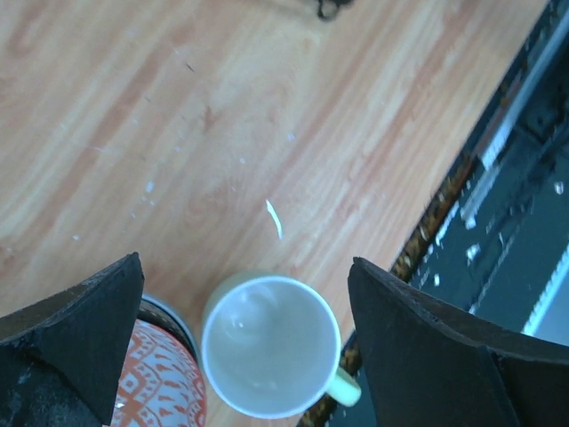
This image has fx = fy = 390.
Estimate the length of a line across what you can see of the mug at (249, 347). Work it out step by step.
Real size ≈ 8.1 cm
Endpoints: (201, 356), (339, 331)
Apparent size = sqrt((339 - 201)^2 + (356 - 331)^2) = 140 px
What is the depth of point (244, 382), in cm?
23.6
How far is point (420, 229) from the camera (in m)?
0.351
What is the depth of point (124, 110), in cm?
31.3
